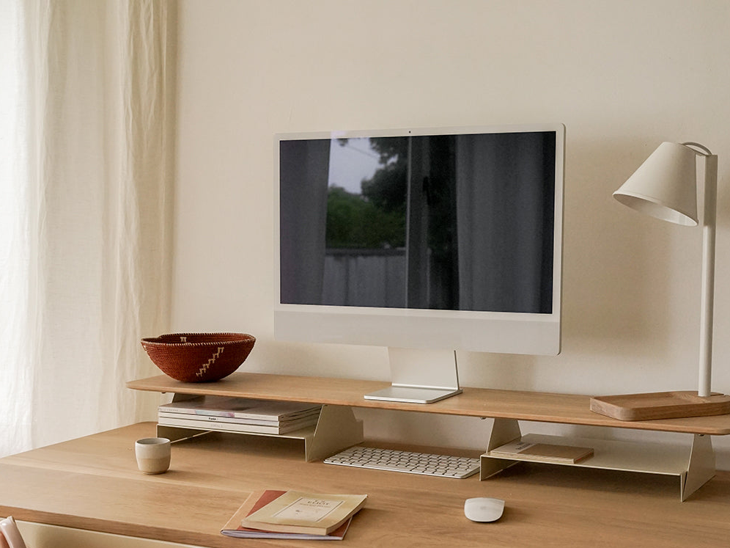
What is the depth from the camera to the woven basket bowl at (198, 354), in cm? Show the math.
Opposite edges: (140, 341), (256, 339)
Actual size across the line of sight ≈ 24.0 cm
Size in the image = √((256 - 140)² + (341 - 339)²) = 116 px
Focal length ≈ 960 px
Distance from the camera = focal length · actual size / size in the image = 960 · 24.0 / 116 = 198.6 cm
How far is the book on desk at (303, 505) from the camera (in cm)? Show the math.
Opposite edges: (221, 532), (366, 496)
Actual size across the line of sight ≈ 22.7 cm
Size in the image = √((366 - 221)² + (532 - 496)²) = 149 px
Distance from the camera = focal length · actual size / size in the image = 960 · 22.7 / 149 = 146.3 cm
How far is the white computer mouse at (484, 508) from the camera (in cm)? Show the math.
Opposite edges: (463, 507), (504, 510)
Actual size across the line of sight ≈ 6.1 cm
Size in the image = √((504 - 463)² + (510 - 507)²) = 41 px
Distance from the camera = focal length · actual size / size in the image = 960 · 6.1 / 41 = 142.8 cm
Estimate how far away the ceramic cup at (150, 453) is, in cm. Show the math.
Opposite edges: (152, 437), (152, 474)
Actual size across the line of sight ≈ 6.7 cm
Size in the image = 474 - 437 = 37 px
Distance from the camera = focal length · actual size / size in the image = 960 · 6.7 / 37 = 173.8 cm
